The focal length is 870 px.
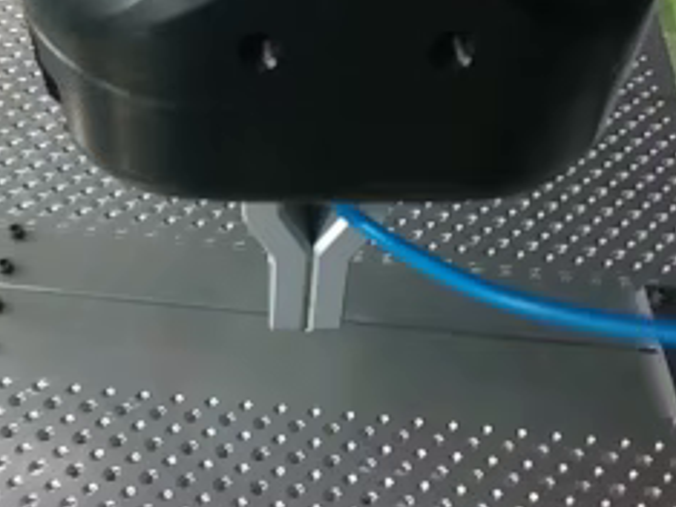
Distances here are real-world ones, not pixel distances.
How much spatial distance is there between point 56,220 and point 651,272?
1.327 ft

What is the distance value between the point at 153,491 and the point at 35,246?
0.190m

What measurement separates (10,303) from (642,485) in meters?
0.384

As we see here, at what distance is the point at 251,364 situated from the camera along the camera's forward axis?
520 millimetres

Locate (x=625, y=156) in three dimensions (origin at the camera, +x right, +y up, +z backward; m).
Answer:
(0.218, 0.073, -0.699)

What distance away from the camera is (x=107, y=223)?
575 mm

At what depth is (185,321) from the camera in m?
0.533

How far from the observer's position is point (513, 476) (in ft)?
1.651

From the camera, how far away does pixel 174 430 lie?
48.6 cm

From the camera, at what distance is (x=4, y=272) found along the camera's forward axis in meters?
0.533

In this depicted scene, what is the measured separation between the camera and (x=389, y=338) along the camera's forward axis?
550 mm

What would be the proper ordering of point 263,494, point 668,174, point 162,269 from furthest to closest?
point 668,174, point 162,269, point 263,494

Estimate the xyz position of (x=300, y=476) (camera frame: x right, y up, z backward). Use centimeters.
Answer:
(-2.0, -12.2, -47.7)

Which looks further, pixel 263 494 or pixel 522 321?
pixel 522 321

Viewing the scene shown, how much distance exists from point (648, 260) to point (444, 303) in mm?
156

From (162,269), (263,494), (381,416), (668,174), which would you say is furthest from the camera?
(668,174)

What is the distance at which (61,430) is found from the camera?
470mm

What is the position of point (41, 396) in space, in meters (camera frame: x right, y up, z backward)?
(-0.168, -0.081, -0.482)

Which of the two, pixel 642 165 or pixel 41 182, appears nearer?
pixel 41 182

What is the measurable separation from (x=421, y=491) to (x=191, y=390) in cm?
14.1

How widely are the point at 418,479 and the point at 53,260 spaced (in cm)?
26.3

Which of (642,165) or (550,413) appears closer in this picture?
(550,413)

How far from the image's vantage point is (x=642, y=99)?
751 millimetres
